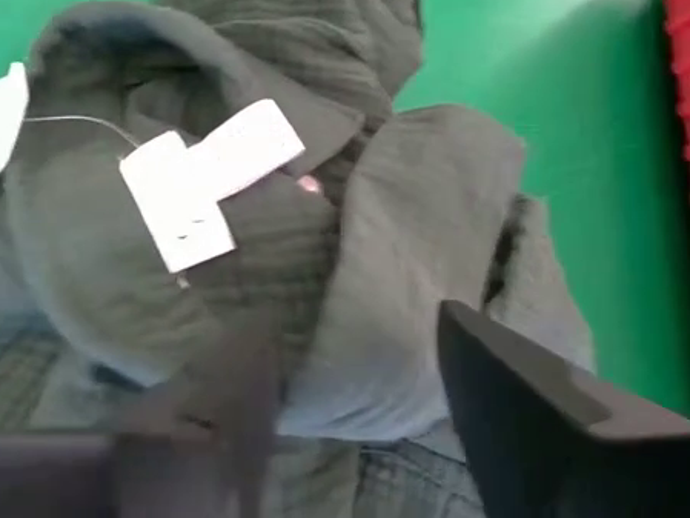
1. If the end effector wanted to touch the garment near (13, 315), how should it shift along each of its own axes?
11.3 cm left; 2.6 cm down; 5.1 cm forward
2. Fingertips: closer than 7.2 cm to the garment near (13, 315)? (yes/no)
No
